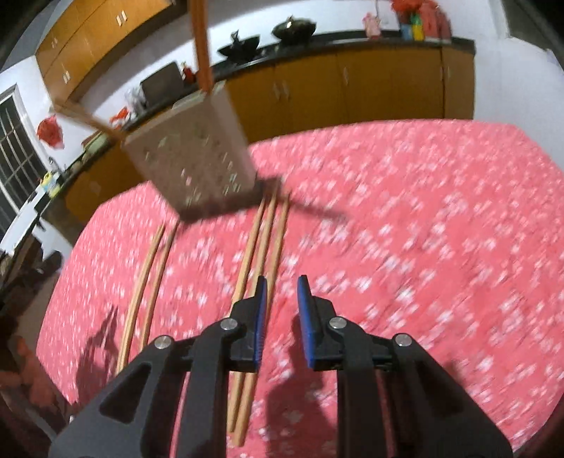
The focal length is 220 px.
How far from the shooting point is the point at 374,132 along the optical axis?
315 mm

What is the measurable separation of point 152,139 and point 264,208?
15.5 centimetres

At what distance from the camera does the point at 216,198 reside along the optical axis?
25.8cm

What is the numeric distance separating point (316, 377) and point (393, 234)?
0.456 ft

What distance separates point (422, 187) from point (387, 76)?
4.347 ft

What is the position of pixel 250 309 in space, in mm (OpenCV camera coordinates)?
(-13, 35, 89)

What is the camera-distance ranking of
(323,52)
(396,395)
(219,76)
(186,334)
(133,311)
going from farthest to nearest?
1. (219,76)
2. (323,52)
3. (133,311)
4. (186,334)
5. (396,395)

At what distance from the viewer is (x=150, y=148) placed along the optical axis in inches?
7.75

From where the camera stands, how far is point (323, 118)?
1258 millimetres

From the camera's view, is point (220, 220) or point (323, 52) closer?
point (220, 220)

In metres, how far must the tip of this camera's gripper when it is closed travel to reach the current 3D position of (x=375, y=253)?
0.094

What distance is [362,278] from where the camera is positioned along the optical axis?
16.4 cm

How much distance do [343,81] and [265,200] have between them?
124.9 cm

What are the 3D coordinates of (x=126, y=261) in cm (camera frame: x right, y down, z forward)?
(-24.4, 5.0, 27.4)

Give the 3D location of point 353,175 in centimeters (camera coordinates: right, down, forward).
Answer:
(9.0, -6.7, 25.3)

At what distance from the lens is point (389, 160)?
0.255m

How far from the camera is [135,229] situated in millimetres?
326

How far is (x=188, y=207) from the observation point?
0.880 ft

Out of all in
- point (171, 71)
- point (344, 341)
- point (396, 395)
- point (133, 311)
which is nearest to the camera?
point (396, 395)

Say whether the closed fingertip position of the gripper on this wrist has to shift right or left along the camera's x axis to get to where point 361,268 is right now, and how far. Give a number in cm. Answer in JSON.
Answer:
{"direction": "right", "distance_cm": 6.6}

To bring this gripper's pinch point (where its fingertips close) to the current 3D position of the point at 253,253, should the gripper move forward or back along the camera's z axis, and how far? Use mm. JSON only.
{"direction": "forward", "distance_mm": 86}

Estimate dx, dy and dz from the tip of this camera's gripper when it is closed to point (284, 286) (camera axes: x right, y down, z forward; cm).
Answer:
(0.1, 1.2, 5.1)

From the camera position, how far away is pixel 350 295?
158mm

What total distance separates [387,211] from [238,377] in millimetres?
203

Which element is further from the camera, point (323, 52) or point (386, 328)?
point (323, 52)

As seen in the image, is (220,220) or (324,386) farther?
(220,220)

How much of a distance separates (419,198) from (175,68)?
205.1 centimetres
